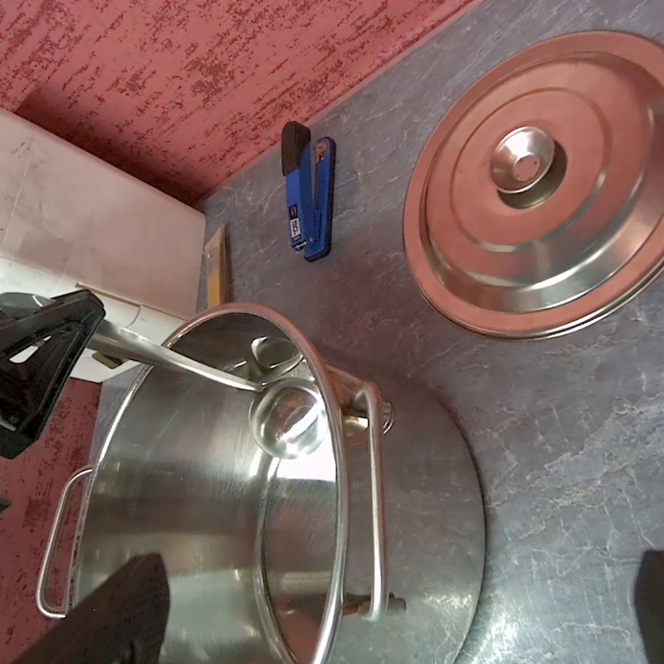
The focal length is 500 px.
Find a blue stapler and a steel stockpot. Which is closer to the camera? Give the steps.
Blue stapler: pixel (310, 155), depth ≈ 58.6 cm
Steel stockpot: pixel (300, 495), depth ≈ 47.1 cm
Comparison: 47.1 < 58.6
Answer: steel stockpot
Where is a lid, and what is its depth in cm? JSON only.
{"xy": [564, 165], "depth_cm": 39.5}
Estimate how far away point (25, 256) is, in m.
0.542
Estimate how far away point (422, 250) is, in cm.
47.6
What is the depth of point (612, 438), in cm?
33.3
